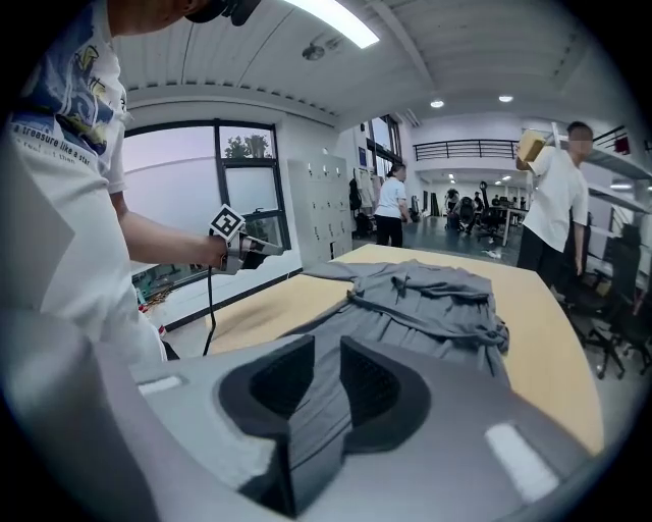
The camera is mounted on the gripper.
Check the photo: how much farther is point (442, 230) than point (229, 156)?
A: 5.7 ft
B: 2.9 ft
A
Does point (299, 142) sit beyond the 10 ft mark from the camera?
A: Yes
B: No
B
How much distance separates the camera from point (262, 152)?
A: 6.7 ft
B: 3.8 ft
A
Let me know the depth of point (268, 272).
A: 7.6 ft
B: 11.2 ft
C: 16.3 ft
A
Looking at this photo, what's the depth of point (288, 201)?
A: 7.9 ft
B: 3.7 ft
A
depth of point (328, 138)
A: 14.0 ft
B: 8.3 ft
B
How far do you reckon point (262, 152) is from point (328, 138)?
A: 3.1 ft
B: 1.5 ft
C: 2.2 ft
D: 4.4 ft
D
